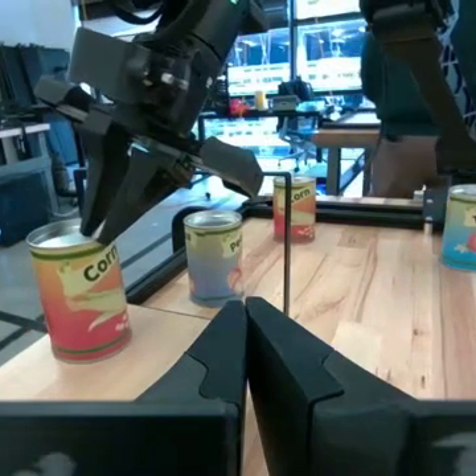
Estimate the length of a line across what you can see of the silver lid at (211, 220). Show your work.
Physical span ~ 6.7 cm
Opposite edges: (184, 220), (241, 220)
Span in pixels = 241 - 184 = 57 px
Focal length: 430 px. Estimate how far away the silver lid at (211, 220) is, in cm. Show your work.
Depth = focal length * physical span / span in pixels = 430 * 6.7 / 57 = 50.5 cm
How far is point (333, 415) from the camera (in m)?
0.05
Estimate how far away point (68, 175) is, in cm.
408.7
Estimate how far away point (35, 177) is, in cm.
335.4
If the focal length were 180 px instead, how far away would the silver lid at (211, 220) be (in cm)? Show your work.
Depth = focal length * physical span / span in pixels = 180 * 6.7 / 57 = 21.2 cm
